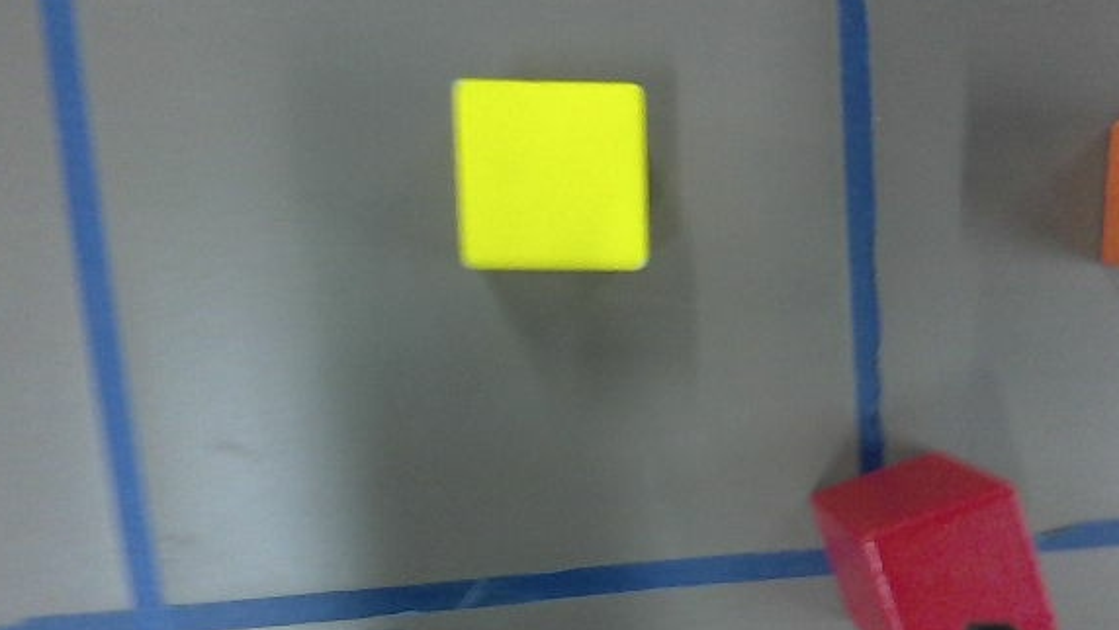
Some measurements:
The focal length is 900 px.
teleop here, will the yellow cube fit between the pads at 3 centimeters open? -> no
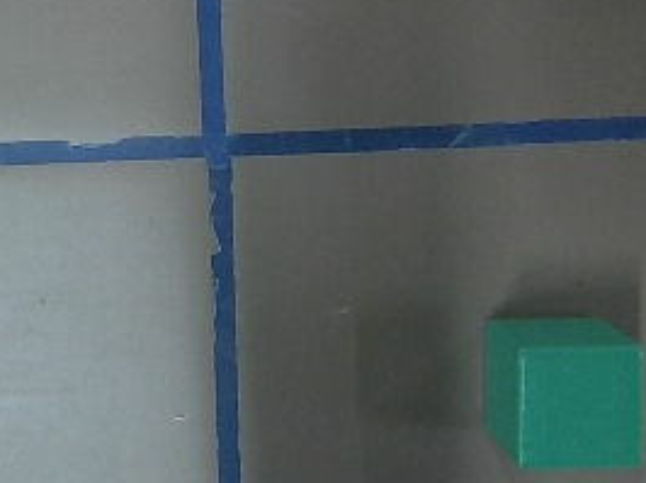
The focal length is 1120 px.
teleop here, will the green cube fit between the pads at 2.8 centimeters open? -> no
